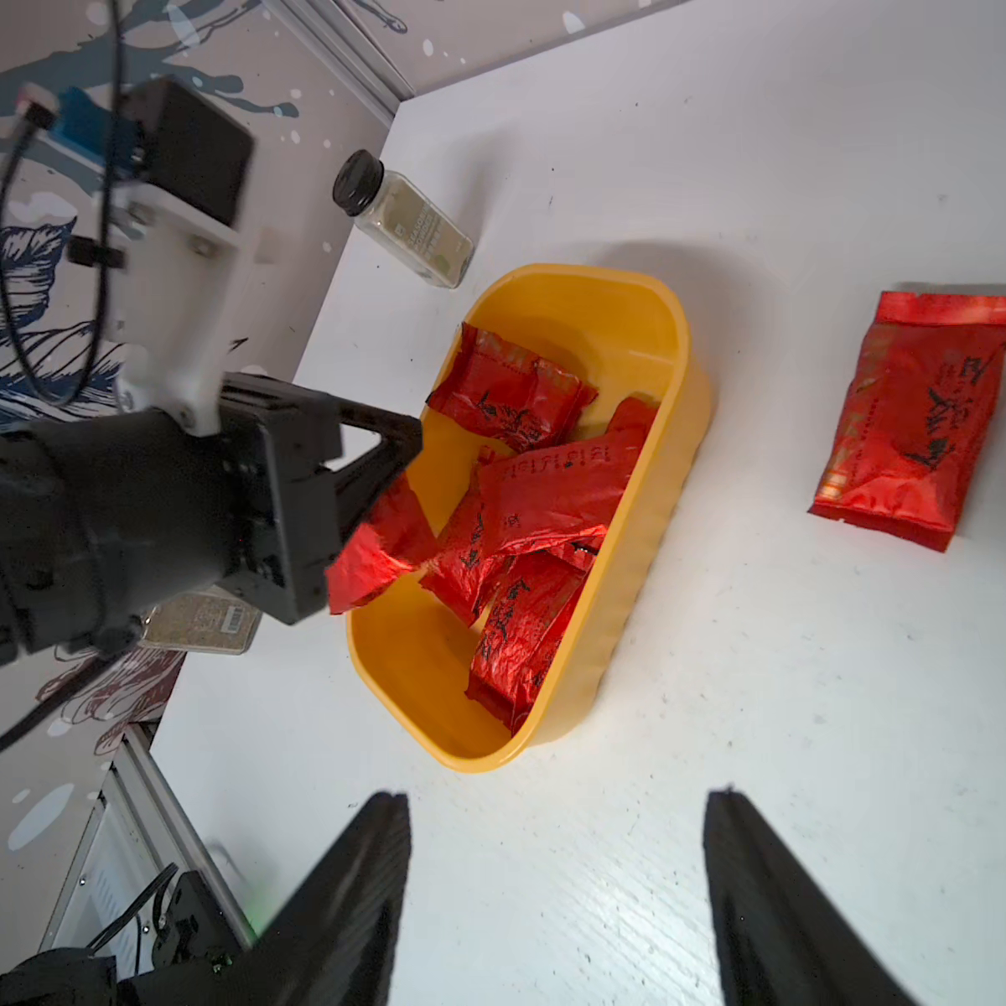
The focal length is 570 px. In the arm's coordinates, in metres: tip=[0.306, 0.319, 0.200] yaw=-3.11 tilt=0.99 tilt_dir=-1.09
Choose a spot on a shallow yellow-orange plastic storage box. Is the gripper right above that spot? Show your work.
Shallow yellow-orange plastic storage box: pixel (601, 319)
Where the gripper would land: (799, 776)
Offset right in the picture ≈ -0.068 m
Offset up in the picture ≈ 0.227 m
Picture right, in the arm's axes = (cos(yaw), sin(yaw)) = (cos(-3.11), sin(-3.11)) = (-1.000, -0.032)
Picture up, in the arm's axes = (-sin(yaw), cos(yaw)) = (0.032, -1.000)
Move = offset right × picture right + offset up × picture up = -0.068 × (-1.000, -0.032) + 0.227 × (0.032, -1.000) = (0.075, -0.225) m
Target = tip + move = (0.306, 0.319) + (0.075, -0.225) = (0.381, 0.094) m
Distance to move = √(0.075² + (-0.225)²) = 0.237 m
Lined up (within 0.02 m)? 0.237 ≥ 0.02, so no
